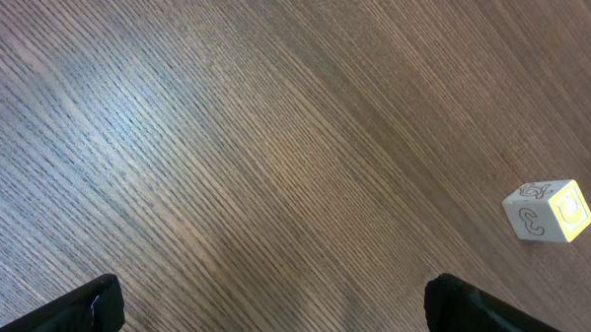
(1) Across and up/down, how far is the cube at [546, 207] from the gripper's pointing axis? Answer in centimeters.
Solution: Move 16.4 cm to the right and 3.0 cm down.
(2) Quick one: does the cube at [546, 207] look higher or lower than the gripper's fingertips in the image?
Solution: In the image, the cube at [546, 207] appears higher than the gripper's fingertips.
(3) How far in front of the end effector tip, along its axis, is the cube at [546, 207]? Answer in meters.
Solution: Around 0.097 m to go.
